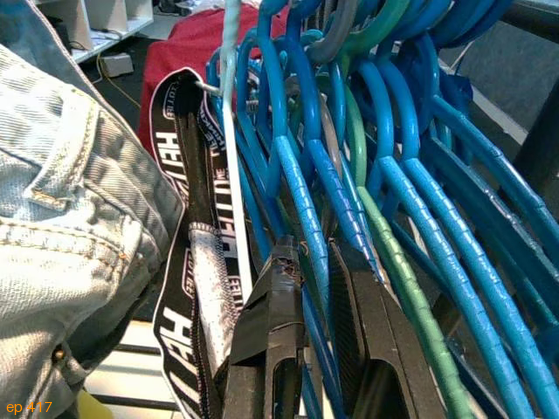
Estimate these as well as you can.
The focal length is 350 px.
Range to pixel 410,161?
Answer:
The depth is 0.132 m.
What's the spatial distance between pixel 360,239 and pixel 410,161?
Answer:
0.045 m
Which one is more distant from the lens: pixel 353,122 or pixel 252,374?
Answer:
Pixel 353,122 is the farther one.
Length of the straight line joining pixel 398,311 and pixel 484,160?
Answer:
Straight line: 0.099 m.
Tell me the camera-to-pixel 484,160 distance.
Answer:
0.143 m from the camera.
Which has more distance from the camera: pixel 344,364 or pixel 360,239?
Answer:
The more distant is pixel 360,239.
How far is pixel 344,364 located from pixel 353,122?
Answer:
My estimate is 0.091 m.
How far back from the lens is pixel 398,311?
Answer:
The depth is 0.074 m.
